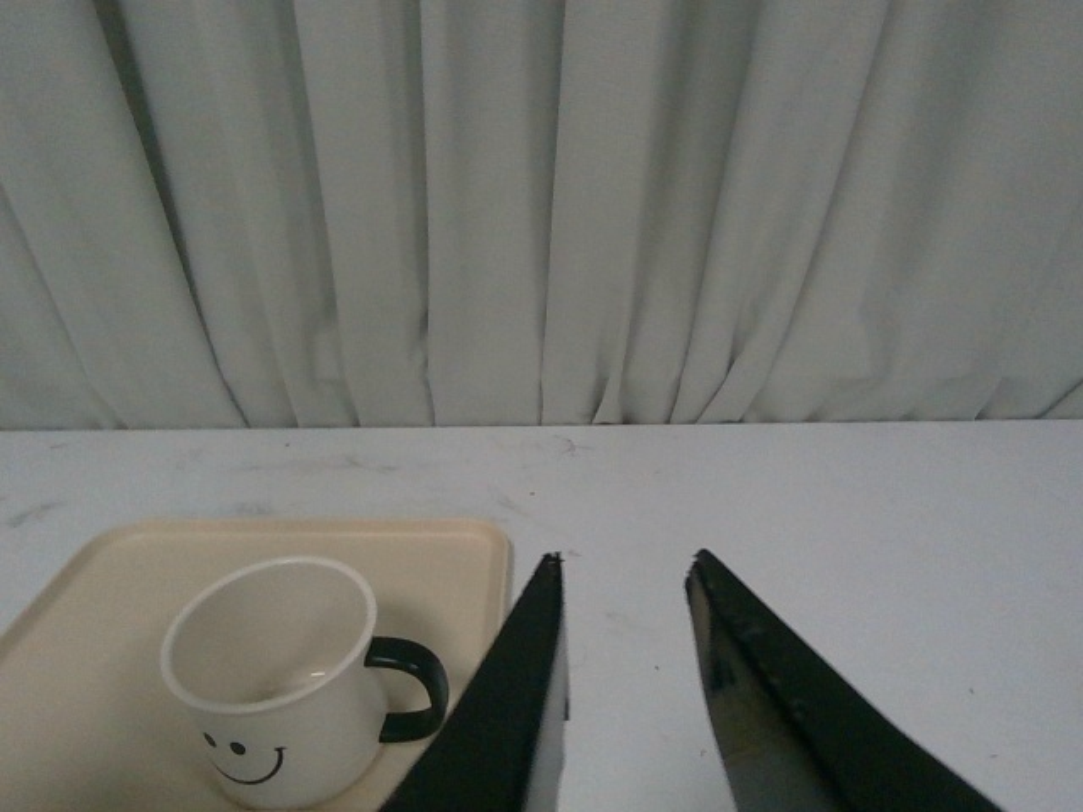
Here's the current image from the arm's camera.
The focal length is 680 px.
(1) What is the real-world size of the mug at its longest?
[A] 57 mm [B] 115 mm
Solution: [B]
